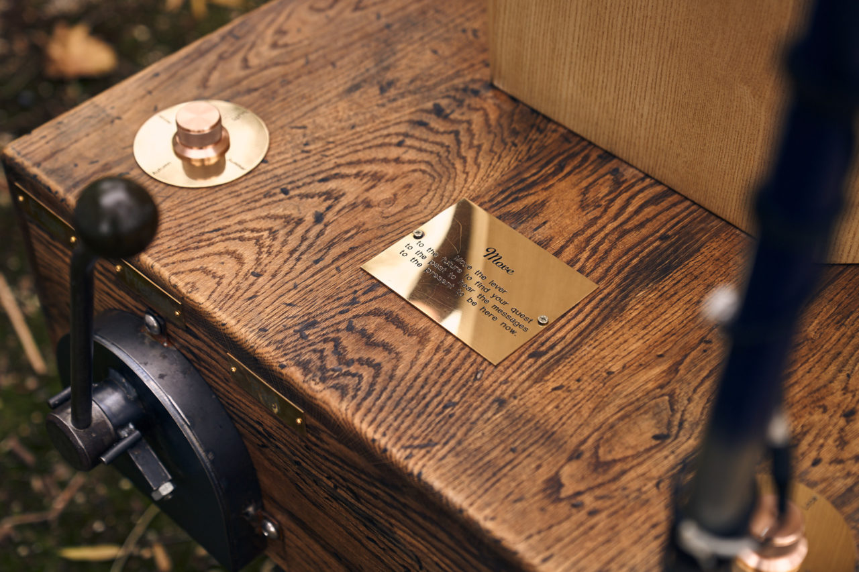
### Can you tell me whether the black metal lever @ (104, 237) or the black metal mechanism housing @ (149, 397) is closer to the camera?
the black metal lever

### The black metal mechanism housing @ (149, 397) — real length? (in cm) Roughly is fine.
about 25 cm

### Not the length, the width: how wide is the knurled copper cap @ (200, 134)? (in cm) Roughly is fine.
about 4 cm

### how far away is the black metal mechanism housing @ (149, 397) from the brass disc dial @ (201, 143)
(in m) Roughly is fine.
about 0.17 m

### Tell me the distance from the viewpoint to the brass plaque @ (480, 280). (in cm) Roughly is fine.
about 78 cm

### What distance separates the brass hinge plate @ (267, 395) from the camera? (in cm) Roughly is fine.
about 78 cm

